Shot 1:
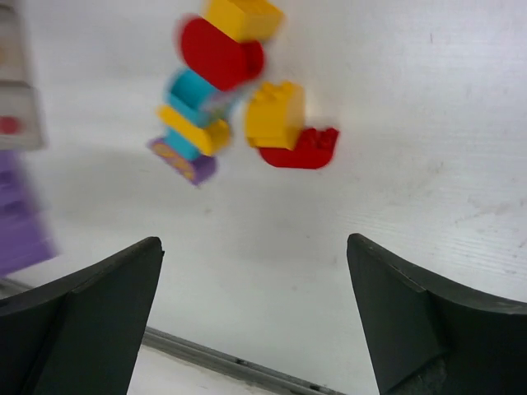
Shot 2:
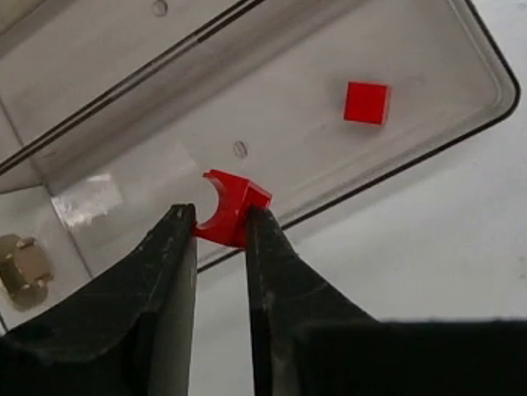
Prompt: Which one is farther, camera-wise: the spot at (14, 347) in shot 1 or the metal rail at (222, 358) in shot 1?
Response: The metal rail at (222, 358) in shot 1 is farther.

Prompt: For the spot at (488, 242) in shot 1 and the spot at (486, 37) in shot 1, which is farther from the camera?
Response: I think the spot at (488, 242) in shot 1.

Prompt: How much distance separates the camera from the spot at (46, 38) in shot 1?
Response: Its depth is about 35.6 centimeters.

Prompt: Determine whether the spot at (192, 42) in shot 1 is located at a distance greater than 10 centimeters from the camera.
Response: yes

